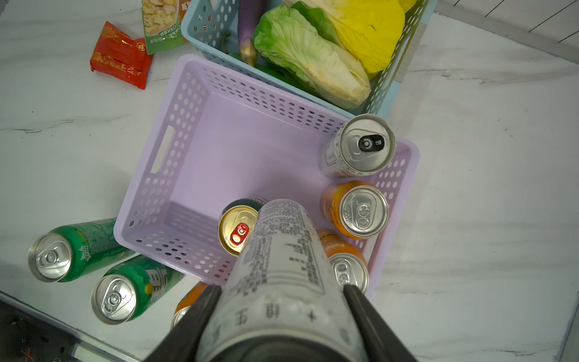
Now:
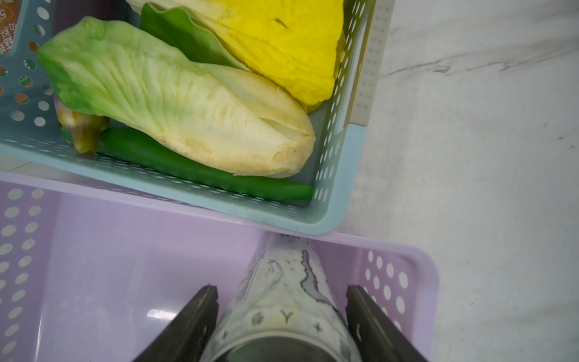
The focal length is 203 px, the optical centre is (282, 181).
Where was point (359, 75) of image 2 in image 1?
[402, 60]
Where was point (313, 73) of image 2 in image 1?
[381, 54]
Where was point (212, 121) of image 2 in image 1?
[328, 66]
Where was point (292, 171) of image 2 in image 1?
[357, 102]
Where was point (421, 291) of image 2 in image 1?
[410, 160]
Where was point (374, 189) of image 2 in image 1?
hidden
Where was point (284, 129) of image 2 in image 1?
[359, 79]
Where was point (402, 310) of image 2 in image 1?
[399, 174]
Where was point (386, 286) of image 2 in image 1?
[392, 170]
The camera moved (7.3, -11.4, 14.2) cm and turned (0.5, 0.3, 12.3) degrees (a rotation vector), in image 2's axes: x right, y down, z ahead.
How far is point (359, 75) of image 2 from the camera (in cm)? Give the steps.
Match in image 1: (402, 60)
Lens distortion: small, but non-square pixels can throw off triangulation
Estimated depth ≈ 12.1 cm
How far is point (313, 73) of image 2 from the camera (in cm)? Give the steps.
Match in image 1: (381, 54)
Lens distortion: small, but non-square pixels can throw off triangulation
Estimated depth ≈ 12.1 cm
